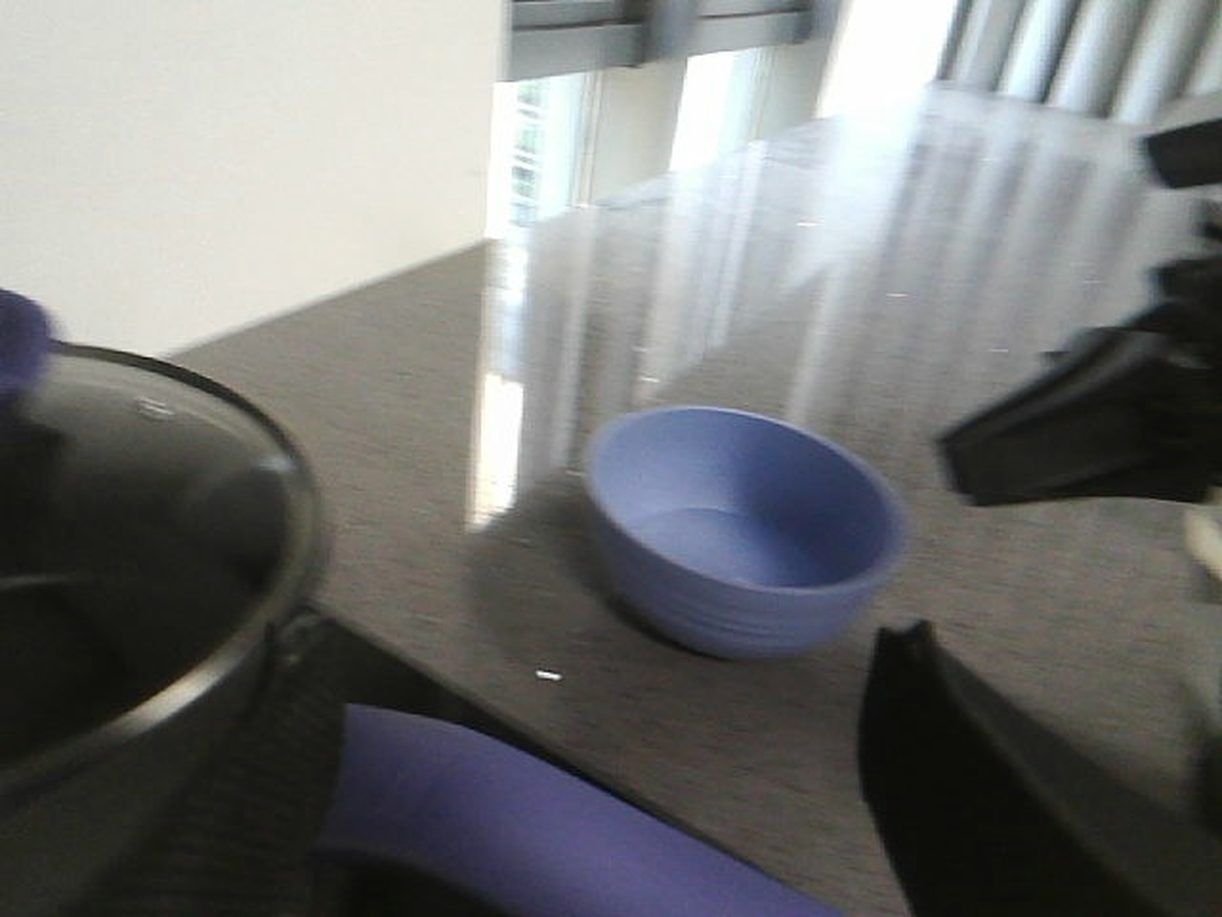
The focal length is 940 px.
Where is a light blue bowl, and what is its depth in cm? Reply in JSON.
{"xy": [745, 533], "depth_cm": 49.5}
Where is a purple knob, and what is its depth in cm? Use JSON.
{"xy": [23, 319], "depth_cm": 22.5}
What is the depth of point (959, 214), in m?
1.139
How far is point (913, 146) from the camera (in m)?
1.438
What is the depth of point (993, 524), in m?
0.571
